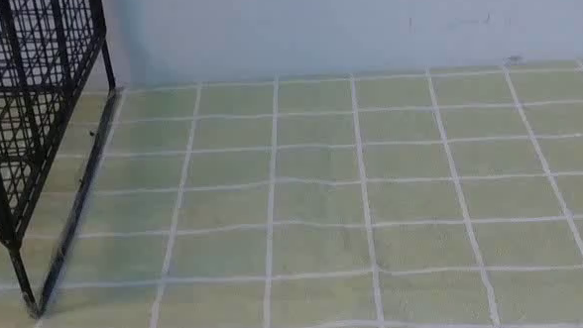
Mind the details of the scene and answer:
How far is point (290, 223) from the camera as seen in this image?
0.439m

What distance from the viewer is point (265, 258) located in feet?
1.359

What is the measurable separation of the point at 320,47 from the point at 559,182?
0.614 ft

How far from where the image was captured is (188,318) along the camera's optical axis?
37.9 centimetres

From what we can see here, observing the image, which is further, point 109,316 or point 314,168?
point 314,168

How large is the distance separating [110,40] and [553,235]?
30.3cm

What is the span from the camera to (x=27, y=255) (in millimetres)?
423

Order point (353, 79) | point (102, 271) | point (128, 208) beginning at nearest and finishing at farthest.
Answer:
point (102, 271), point (128, 208), point (353, 79)

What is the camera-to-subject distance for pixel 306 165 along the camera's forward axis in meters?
0.487

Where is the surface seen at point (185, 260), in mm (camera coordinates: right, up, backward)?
(-49, -45, -417)

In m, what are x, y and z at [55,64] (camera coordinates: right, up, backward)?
(-0.128, 0.053, -0.494)

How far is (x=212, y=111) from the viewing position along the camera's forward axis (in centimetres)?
55.0

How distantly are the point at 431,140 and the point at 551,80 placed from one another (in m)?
0.108

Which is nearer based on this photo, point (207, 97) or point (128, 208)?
point (128, 208)

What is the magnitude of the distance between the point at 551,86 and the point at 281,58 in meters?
0.169

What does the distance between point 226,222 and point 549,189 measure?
16.4cm

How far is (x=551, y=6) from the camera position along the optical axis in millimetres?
568

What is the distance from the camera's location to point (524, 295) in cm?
38.3

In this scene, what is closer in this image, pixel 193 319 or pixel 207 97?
pixel 193 319

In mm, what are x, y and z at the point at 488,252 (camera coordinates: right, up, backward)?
(91, -41, -412)

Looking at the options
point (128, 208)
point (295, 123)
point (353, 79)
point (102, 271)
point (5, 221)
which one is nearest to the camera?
point (5, 221)

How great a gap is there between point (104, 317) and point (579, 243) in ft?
0.715

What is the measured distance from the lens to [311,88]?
568mm
